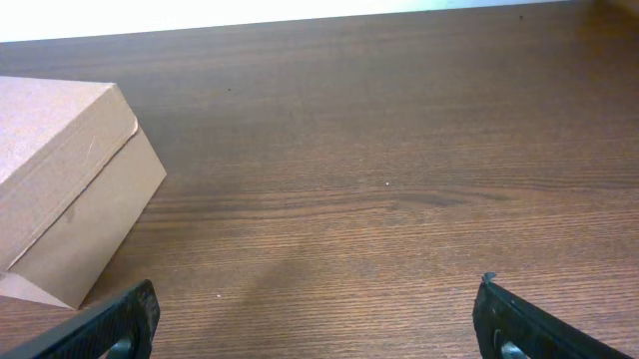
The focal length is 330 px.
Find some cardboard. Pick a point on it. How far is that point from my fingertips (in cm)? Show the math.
Where the fingertips would meet: at (315, 297), depth ≈ 9.5 cm
Cardboard: at (92, 175), depth ≈ 22.3 cm
Forward = object depth - fingertip depth = 22.3 - 9.5 = 12.8 cm
Right of the fingertips ≈ -15.5 cm
Down from the fingertips ≈ -3.7 cm
Distance = √(forward² + right² + down²) = √(12.8² + (-15.5)² + (-3.7)²) = 20.4 cm
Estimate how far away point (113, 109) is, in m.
0.23
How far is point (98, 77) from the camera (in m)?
0.45
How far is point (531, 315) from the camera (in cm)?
7.2
